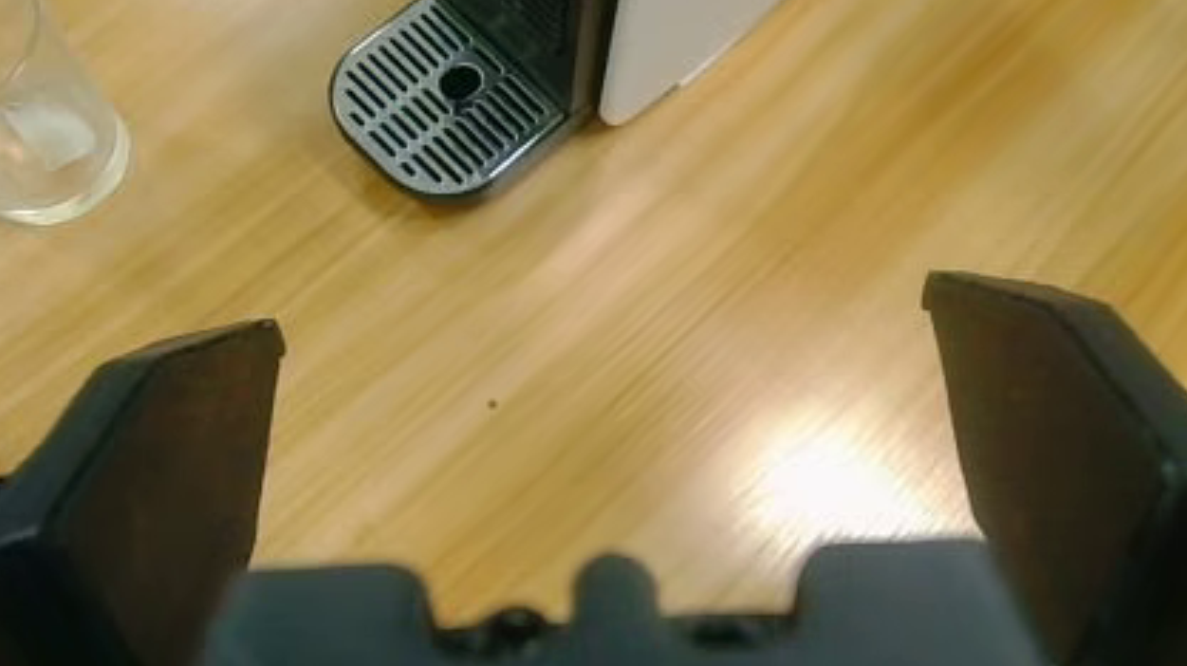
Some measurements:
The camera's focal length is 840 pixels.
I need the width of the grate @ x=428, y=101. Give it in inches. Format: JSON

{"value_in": 3.3}

